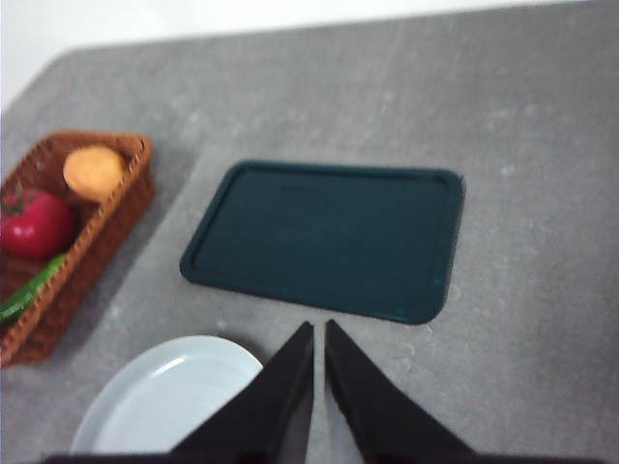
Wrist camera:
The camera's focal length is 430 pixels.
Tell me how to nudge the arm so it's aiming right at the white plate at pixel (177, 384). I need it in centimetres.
12.2 centimetres to the left, 19.2 centimetres down.
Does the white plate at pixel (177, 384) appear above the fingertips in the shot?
No.
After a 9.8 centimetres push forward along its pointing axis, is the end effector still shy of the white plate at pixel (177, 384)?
Yes.
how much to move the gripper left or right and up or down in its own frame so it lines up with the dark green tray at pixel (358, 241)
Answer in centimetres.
3.9 centimetres to the right, 8.8 centimetres down.
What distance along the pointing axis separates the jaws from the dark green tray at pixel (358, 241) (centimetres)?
~28.1 centimetres.
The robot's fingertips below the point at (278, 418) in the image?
No.
